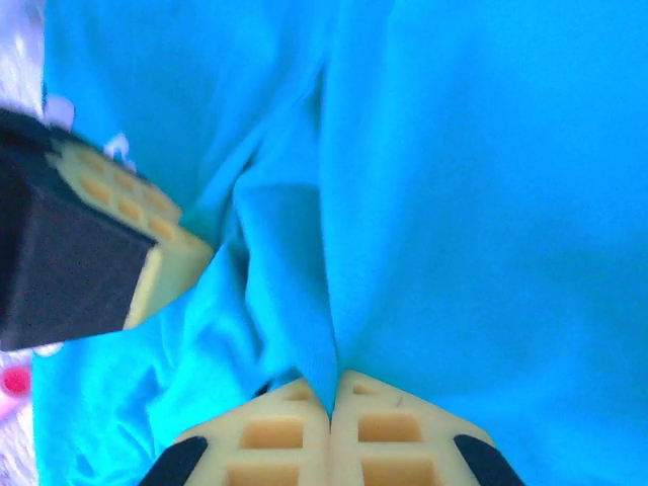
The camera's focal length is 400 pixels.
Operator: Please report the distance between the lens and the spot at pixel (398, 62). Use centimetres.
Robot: 12 cm
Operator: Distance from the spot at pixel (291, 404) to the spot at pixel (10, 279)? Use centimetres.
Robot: 9 cm
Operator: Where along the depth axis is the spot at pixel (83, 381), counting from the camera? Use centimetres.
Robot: 20 cm
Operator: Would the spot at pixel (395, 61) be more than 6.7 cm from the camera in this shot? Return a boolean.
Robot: true
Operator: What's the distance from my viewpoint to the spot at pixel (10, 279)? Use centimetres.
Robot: 11 cm
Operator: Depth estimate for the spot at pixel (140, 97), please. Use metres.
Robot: 0.19 m
